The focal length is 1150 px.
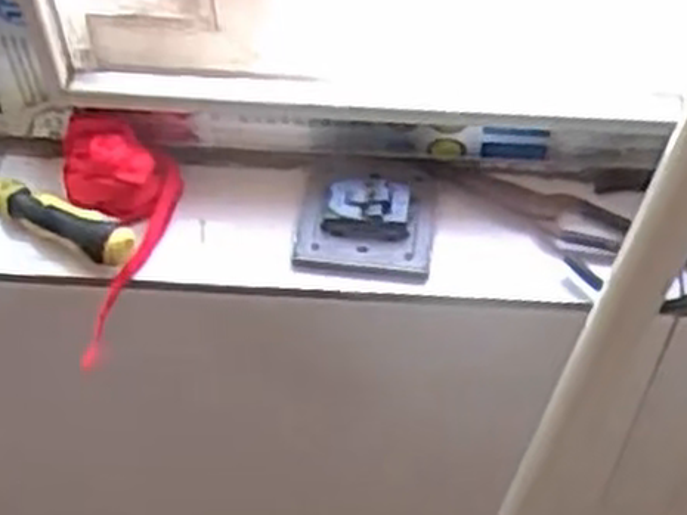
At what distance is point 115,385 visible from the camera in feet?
2.926

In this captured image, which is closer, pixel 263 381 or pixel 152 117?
pixel 152 117

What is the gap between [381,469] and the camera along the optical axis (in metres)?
1.007

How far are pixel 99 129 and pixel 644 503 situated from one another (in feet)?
1.798

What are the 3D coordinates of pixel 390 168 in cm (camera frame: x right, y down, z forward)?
(3.2, -5.9, 76.7)

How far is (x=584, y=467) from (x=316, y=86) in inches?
15.42

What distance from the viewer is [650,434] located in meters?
0.879

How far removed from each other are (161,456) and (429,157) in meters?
0.391

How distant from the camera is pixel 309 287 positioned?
2.405ft

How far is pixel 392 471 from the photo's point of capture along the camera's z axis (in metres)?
1.013

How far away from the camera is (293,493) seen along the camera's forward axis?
1.039 metres

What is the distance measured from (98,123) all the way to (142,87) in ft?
0.135

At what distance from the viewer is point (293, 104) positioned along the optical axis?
72.8cm

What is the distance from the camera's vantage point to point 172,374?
2.885ft

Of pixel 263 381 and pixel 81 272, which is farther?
pixel 263 381

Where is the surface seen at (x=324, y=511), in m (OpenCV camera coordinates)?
(-0.017, 0.233, 1.062)

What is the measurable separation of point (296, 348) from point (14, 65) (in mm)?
276

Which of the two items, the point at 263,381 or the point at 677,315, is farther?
the point at 263,381

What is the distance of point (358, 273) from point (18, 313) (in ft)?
0.825

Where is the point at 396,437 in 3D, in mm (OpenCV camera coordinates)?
(45, 150, 963)

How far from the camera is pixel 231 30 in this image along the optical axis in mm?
765
